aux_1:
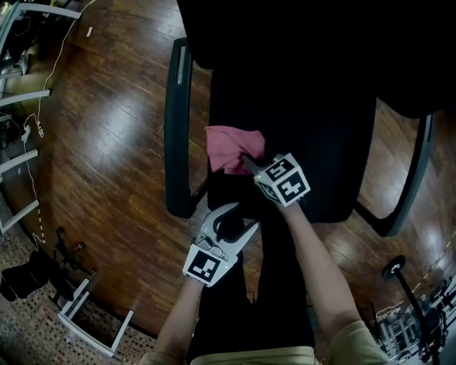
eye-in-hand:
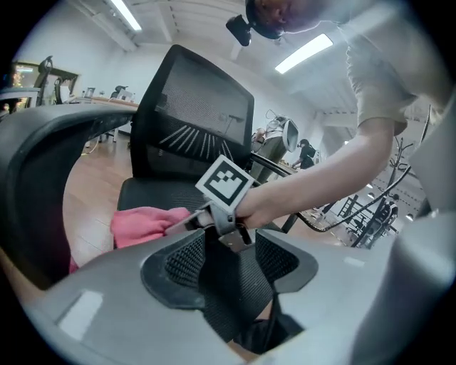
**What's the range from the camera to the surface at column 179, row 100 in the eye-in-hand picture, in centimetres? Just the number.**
27.7

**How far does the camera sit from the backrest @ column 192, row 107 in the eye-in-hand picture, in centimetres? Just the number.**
31.3

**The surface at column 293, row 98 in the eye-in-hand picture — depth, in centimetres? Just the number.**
225.1

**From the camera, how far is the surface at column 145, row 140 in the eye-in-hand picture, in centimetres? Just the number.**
23.9

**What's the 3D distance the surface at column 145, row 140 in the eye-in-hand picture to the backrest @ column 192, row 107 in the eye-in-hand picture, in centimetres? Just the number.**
18.8

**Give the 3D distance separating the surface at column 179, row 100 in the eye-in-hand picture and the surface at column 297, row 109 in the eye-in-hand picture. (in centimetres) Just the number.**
341.2

